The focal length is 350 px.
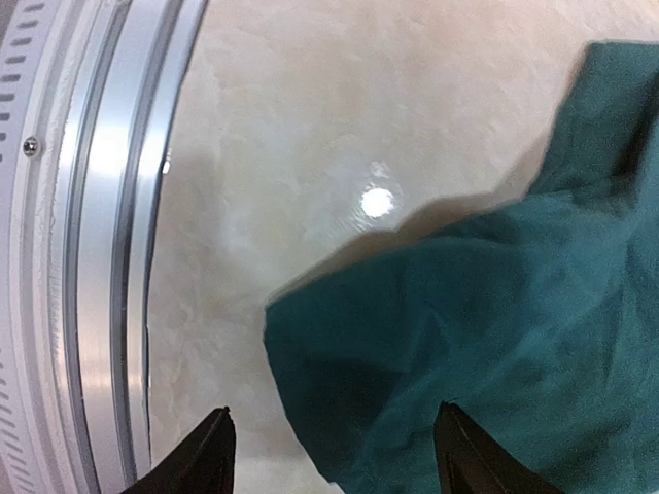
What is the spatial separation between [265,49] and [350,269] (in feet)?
0.340

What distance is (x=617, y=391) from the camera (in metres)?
0.131

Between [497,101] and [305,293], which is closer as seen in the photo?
[305,293]

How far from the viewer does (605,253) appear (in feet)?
0.412

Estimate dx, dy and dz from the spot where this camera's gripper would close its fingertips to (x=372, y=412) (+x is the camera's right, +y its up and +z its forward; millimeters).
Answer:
(15, -13, 35)

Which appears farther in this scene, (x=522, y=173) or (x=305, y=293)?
(x=522, y=173)

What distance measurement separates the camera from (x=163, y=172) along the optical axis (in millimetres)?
140

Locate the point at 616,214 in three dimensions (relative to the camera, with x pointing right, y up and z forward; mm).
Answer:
(130, 14, 123)

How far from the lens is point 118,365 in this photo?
14.6 cm

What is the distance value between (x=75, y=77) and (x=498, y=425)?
0.265 m

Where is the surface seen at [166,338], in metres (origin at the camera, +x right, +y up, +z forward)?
(-0.077, -0.043, 0.148)

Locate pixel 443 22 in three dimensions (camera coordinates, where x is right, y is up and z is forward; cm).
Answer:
(5.7, 11.4, 14.8)

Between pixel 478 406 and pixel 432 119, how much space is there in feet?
0.442

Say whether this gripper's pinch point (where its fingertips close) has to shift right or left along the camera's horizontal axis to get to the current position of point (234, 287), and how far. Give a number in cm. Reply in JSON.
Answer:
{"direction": "left", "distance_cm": 4.4}

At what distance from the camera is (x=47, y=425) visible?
0.143 m

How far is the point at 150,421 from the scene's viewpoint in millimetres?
151

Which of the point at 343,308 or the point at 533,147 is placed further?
the point at 533,147

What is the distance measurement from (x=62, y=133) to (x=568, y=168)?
0.828 ft

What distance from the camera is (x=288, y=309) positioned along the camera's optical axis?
0.136m

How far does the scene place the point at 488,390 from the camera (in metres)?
0.141

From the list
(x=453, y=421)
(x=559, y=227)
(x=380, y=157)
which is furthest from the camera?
(x=380, y=157)

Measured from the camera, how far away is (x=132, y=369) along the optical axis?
147 millimetres

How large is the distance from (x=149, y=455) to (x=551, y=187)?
0.259m

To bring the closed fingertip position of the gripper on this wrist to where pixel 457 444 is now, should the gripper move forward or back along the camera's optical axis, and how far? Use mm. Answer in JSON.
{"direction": "back", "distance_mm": 18}

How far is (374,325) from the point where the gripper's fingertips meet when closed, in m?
0.042

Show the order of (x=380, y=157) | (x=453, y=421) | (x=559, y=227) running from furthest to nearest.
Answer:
(x=380, y=157), (x=559, y=227), (x=453, y=421)

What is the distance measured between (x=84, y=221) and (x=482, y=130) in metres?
0.196
